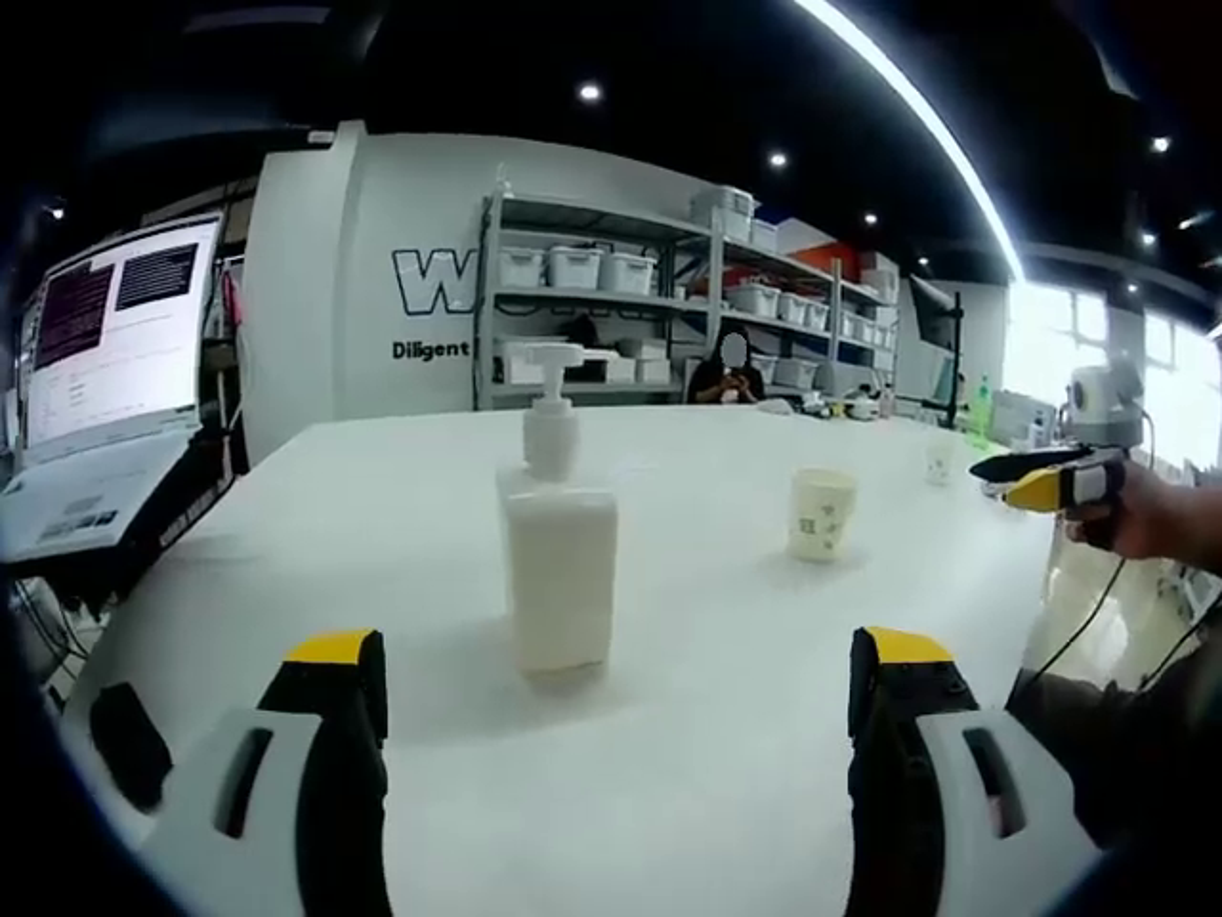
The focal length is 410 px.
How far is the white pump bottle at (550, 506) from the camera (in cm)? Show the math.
Real span ≈ 5.6 cm
Endpoints: (504, 509), (616, 503)
Span in pixels = √((616 - 504)² + (509 - 503)²) = 112 px
Distance = focal length × real span / span in pixels = 410 × 5.6 / 112 = 20.5 cm
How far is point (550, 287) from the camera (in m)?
2.233
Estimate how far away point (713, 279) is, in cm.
279.9
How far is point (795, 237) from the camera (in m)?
3.604
